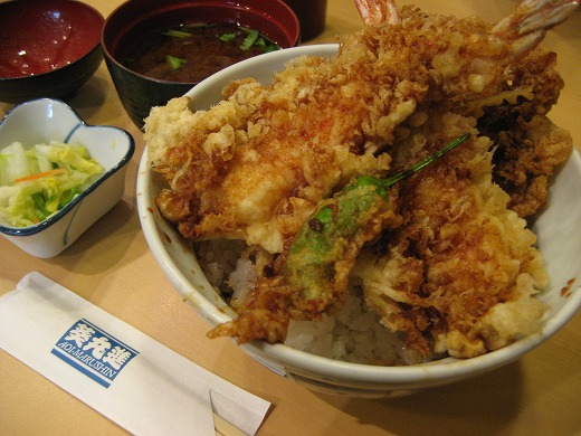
What's the 3D distance the green pepper tempura near [343, 235] to point [472, 190] (inches)? Spell it out.
=> two inches
Distance of the green pepper tempura near [343, 235] from the lens (inches)? Spell it out.
=> eleven inches
Which one is deeper in the image, point [59, 328] or the sliced carrot near [40, 174]?
=> the sliced carrot near [40, 174]
If you measured from the camera, how much farther would point [20, 131] be than point [472, 190] (inches)? Spell it out.
=> five inches
distance from camera to point [417, 229] (inches)? Spell it out.
=> eleven inches
Work out how far point [417, 229] is from point [20, 131]. In inches, please. Spell it out.
=> ten inches
